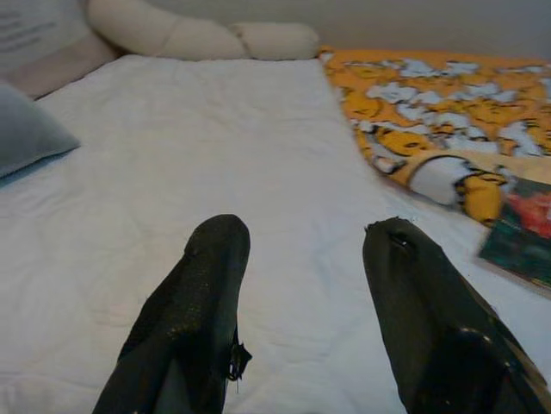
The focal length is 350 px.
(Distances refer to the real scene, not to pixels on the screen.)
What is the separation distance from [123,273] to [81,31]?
922 millimetres

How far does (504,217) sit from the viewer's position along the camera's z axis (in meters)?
0.466

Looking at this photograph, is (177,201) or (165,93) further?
(165,93)

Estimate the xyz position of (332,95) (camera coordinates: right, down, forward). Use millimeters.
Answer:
(137, -290, 890)

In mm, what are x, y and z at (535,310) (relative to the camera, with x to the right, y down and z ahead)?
(274, 107, 373)

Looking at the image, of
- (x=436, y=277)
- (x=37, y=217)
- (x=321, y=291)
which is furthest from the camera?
(x=37, y=217)

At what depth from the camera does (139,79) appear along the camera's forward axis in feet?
3.082

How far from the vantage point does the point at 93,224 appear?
1.513ft

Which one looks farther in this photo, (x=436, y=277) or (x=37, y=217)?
(x=37, y=217)

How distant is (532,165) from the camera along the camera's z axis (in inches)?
21.62

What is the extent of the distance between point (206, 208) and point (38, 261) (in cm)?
20.9

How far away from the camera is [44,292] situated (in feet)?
1.218

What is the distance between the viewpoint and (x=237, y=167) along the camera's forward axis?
595mm

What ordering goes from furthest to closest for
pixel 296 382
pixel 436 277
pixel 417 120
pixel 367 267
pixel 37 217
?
pixel 417 120 → pixel 37 217 → pixel 296 382 → pixel 367 267 → pixel 436 277

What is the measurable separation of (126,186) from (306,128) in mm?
372

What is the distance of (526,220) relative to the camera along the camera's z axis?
0.460 metres

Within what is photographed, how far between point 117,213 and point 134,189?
0.061 m

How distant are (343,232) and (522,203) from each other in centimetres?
25.4

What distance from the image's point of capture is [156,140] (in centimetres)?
66.6

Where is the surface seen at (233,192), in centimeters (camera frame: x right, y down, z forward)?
(-6.8, -2.5, 53.5)

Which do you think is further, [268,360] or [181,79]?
[181,79]

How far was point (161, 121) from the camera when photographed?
2.419ft

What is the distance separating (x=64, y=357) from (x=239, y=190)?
1.007 ft
